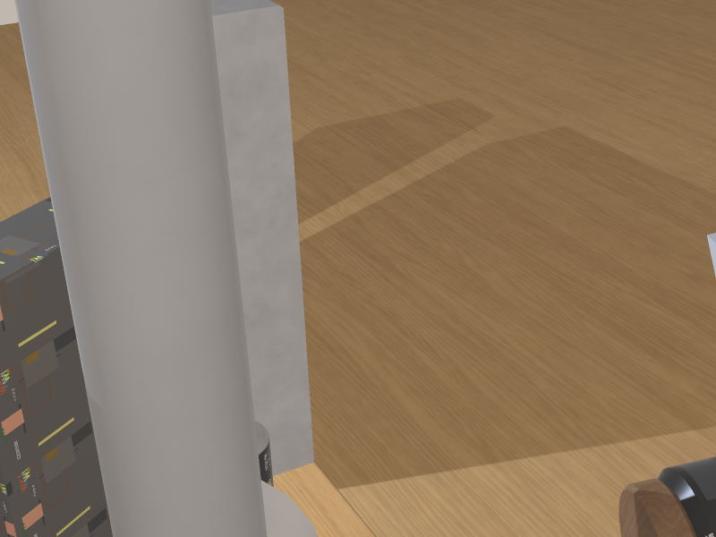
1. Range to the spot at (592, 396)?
approximately 2.13 m
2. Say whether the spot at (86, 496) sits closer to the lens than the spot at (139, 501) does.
no
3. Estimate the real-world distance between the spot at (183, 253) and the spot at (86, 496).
approximately 0.25 m
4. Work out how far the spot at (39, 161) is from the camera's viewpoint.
approximately 3.37 m
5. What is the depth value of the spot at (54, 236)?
approximately 0.63 m
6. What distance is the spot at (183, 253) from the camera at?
approximately 0.50 m
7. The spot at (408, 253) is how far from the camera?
approximately 2.71 m
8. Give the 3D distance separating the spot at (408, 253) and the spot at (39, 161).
approximately 1.29 m
